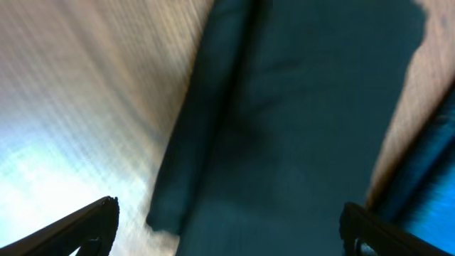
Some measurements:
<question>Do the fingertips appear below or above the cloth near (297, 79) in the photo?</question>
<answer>below</answer>
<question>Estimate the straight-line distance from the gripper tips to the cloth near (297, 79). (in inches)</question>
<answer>approx 4.0 inches</answer>
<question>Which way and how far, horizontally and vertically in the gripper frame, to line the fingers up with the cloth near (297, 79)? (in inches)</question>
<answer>right by 1.9 inches; up by 1.3 inches</answer>
